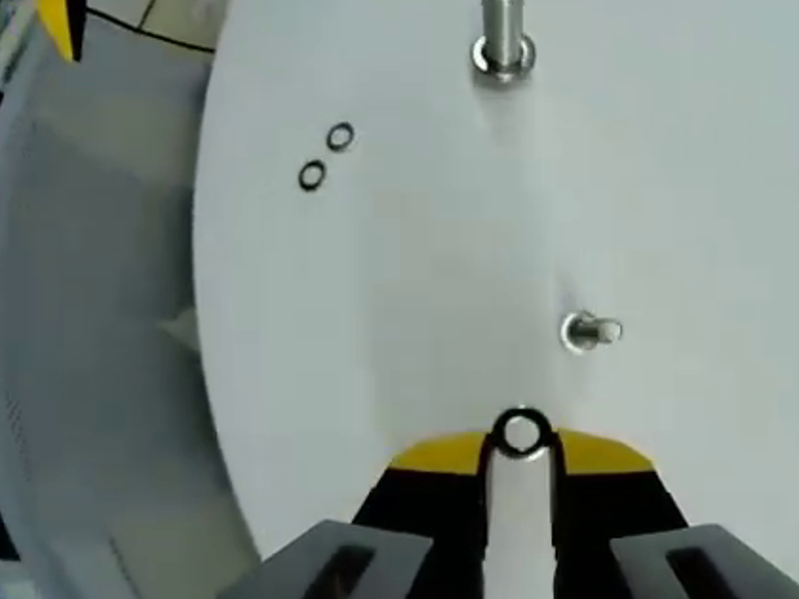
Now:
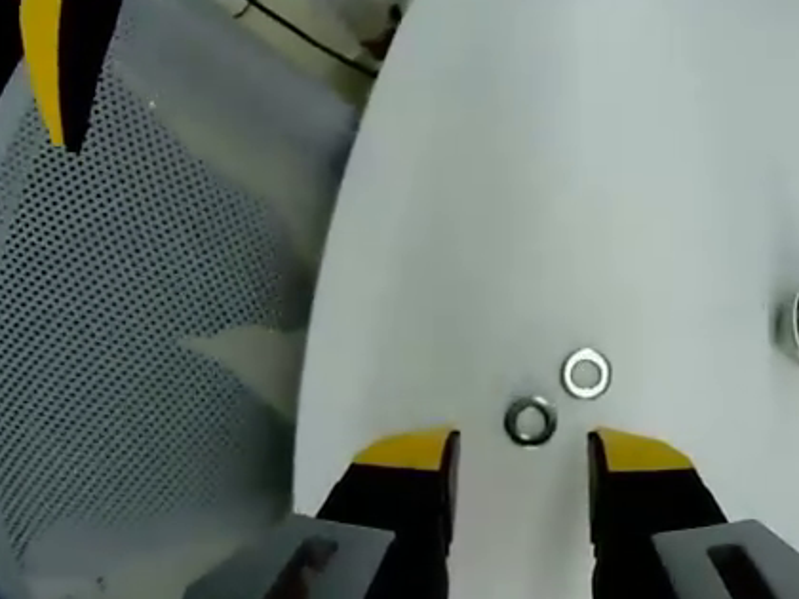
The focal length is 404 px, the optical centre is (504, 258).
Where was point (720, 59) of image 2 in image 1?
out of view
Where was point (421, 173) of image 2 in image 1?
[246, 77]
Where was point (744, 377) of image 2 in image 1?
[451, 107]
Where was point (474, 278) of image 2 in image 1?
[276, 114]
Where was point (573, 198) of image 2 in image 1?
[326, 53]
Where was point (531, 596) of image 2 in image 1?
[340, 300]
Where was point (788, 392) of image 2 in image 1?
[495, 108]
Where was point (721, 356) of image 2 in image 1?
[430, 99]
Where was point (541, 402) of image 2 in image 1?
[317, 160]
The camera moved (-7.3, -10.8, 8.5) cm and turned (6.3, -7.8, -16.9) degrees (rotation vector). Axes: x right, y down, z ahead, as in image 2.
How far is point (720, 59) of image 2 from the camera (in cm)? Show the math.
In image 1: out of view, so can't triangulate
Estimated depth ≈ 18.5 cm
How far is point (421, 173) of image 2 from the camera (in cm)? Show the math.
In image 1: (246, 77)
Lens distortion: too large to triangulate
Estimated depth ≈ 17.2 cm
